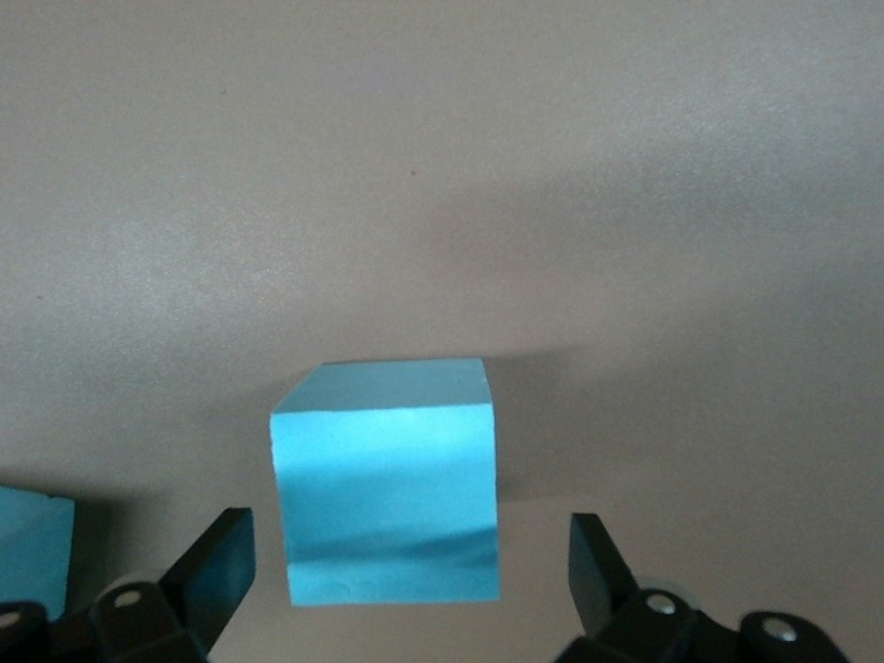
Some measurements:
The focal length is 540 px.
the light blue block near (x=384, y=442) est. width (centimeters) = 6.0
